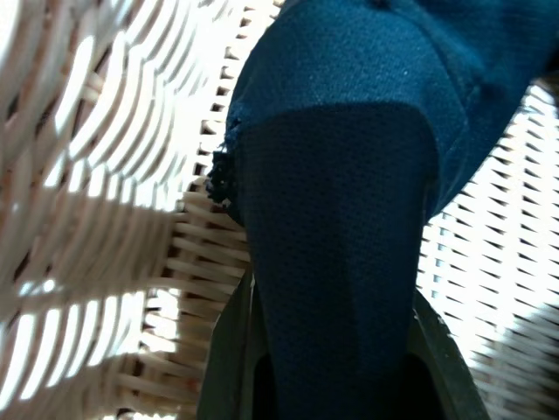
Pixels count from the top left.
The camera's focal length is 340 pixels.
From the look of it, the spot at (x=421, y=359) is sixty-six millimetres from the camera.
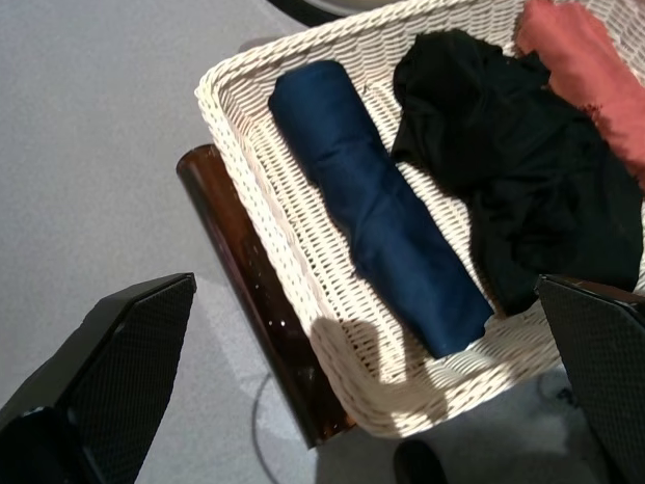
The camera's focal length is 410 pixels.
From the look of it, the spot at (x=571, y=226) is two hundred ninety-eight millimetres from the camera.
